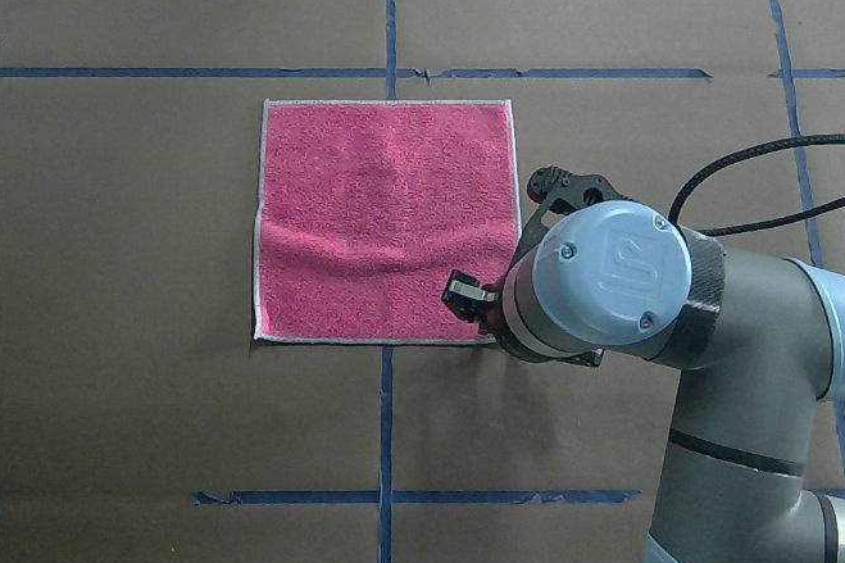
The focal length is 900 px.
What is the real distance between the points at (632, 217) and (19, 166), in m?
0.620
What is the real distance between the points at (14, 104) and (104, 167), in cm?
11.8
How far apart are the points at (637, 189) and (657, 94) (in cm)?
10.5
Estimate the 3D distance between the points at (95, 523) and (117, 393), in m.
0.107
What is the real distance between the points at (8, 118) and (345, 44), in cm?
33.8
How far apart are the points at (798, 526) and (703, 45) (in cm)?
54.5
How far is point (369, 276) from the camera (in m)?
0.822
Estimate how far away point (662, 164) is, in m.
0.865
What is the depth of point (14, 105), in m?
0.884
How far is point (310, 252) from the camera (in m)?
0.821
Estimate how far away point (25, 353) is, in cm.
79.5
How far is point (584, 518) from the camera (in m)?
0.753
